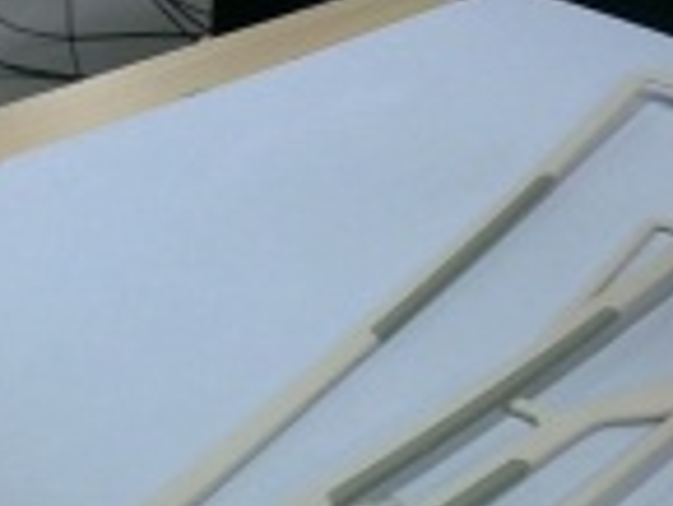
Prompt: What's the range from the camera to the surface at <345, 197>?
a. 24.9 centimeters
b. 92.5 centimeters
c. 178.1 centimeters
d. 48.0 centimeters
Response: d.

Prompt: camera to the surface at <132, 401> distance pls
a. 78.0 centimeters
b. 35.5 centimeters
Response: b.

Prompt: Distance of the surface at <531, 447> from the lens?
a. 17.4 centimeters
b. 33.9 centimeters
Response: b.

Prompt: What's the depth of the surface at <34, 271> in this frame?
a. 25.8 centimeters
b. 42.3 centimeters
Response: b.

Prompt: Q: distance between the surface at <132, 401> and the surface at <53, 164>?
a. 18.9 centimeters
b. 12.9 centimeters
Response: a.

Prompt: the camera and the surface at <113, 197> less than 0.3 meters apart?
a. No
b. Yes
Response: a.

